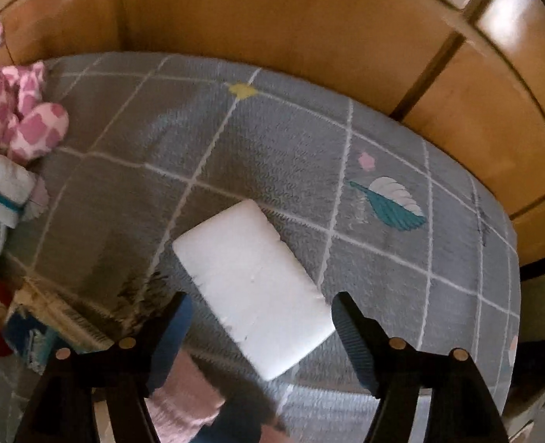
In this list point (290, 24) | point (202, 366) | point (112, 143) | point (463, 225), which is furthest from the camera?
point (463, 225)

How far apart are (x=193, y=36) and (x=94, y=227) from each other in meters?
0.245

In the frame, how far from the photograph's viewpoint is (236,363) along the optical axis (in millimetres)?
125

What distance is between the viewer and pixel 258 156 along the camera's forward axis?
0.587ft

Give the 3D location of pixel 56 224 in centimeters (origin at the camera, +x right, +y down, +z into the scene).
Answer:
(-15.8, 0.1, 12.2)

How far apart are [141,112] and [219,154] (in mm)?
89

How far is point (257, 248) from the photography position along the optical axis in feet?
0.495

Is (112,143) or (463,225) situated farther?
(463,225)

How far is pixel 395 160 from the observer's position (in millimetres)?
218

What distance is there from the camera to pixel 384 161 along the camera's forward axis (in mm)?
212

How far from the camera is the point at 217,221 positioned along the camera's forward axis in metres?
0.152

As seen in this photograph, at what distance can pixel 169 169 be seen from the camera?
159mm

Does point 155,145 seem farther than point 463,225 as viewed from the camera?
No

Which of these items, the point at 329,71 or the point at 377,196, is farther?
the point at 329,71

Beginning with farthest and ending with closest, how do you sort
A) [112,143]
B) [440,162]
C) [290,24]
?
[440,162], [290,24], [112,143]

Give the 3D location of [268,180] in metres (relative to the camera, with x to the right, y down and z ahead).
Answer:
(-0.003, -0.030, 0.172)

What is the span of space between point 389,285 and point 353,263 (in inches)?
1.45

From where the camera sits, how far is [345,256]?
0.535 feet

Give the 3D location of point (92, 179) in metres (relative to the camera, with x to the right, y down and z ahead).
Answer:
(-0.134, -0.033, 0.141)

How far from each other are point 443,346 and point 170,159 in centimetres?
27.9

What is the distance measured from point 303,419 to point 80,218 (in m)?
0.205

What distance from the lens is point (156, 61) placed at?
0.207m

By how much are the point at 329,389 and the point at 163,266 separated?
0.441 ft
